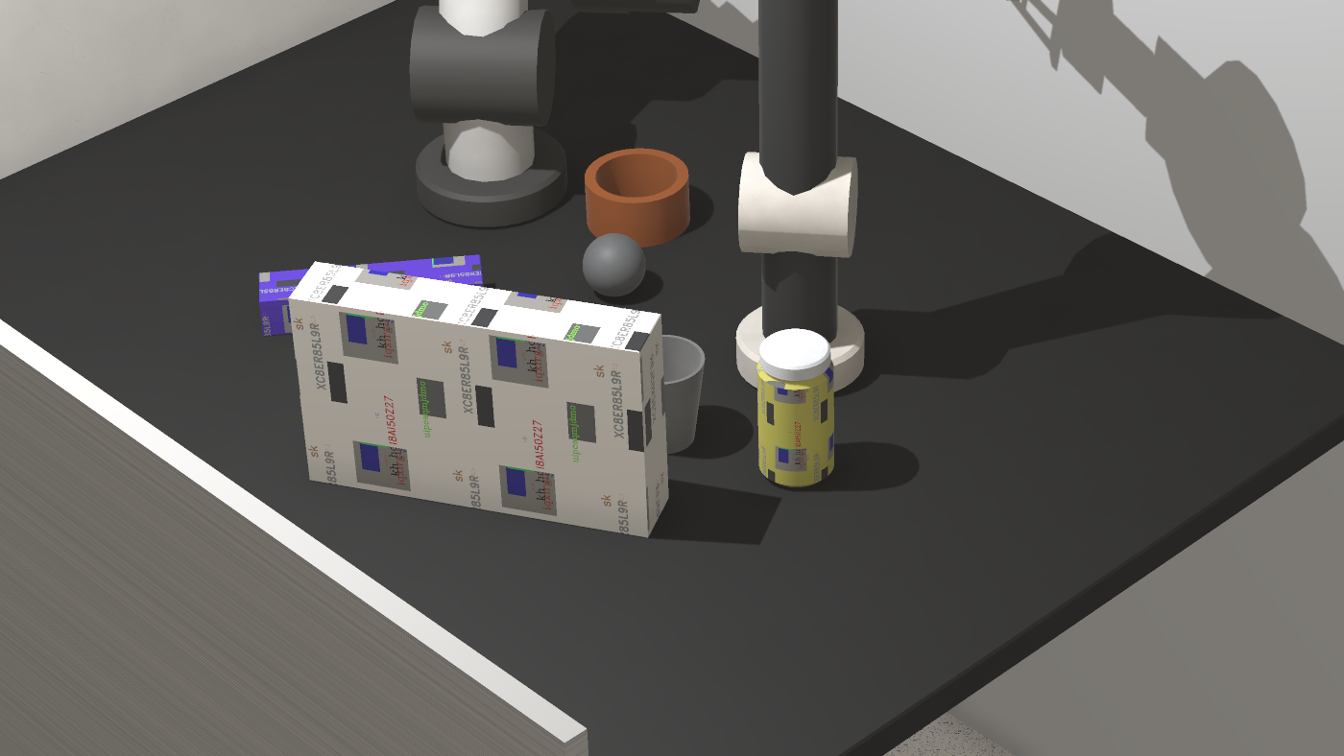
What's the camera's distance to the ball at pixel column 613, row 265 in metres?
Answer:
2.94 m
what depth is the spot at column 270, row 311 at
Use metres.
Answer:
2.93 m
I'd like the distance from the camera to the jar at pixel column 796, row 408. Use metres.
Answer:
2.69 m
